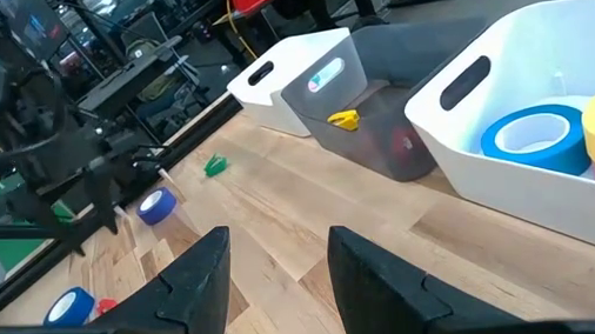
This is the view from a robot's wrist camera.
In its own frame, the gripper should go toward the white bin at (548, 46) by 22 centimetres to the right and 5 centimetres up.
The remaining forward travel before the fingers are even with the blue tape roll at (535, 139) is 16 centimetres.
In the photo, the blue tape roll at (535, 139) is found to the right of the gripper.
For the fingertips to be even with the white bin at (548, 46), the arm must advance 20 centimetres.
